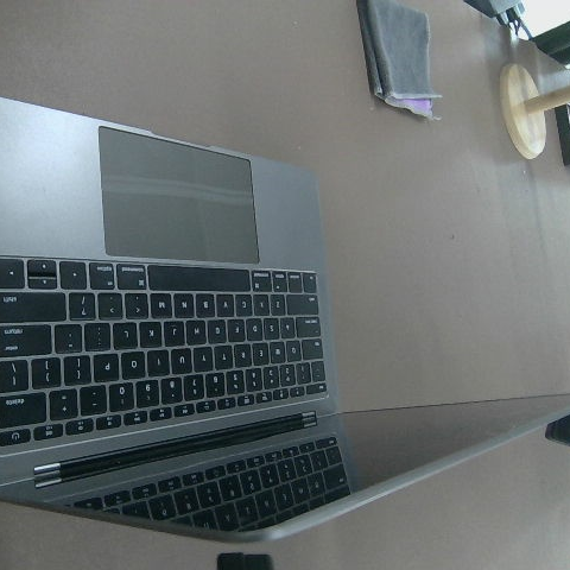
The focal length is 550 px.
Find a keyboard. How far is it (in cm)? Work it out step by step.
Pixel: (106, 347)
Edge pixels: (155, 264), (162, 423)
Span in pixels = √((162 - 155)² + (423 - 264)²) = 159 px
True span ≈ 10.4 cm
Depth = focal length × true span / span in pixels = 550 × 10.4 / 159 = 36.0 cm
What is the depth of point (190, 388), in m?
0.374
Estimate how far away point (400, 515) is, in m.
0.526
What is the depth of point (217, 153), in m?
0.421
